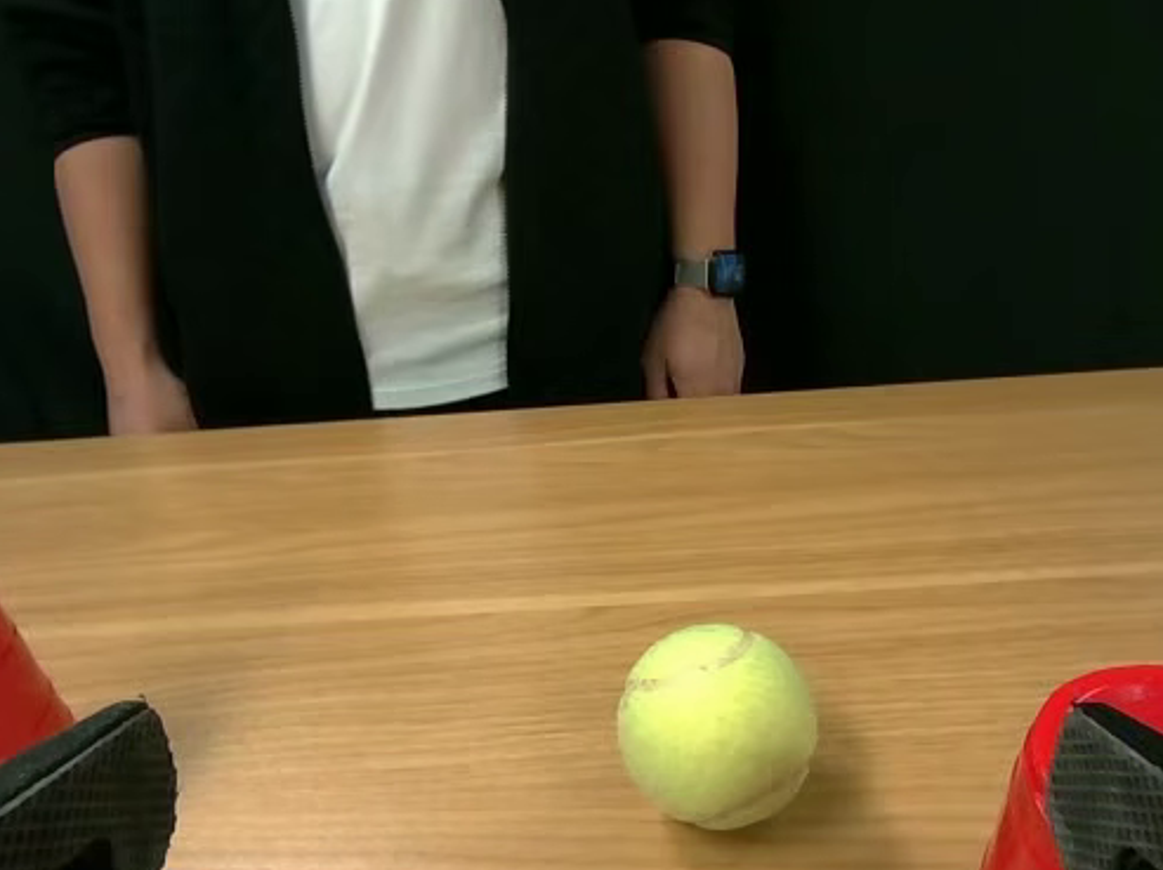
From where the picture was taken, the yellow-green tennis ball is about 28 cm away.
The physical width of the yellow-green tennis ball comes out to 6 cm.
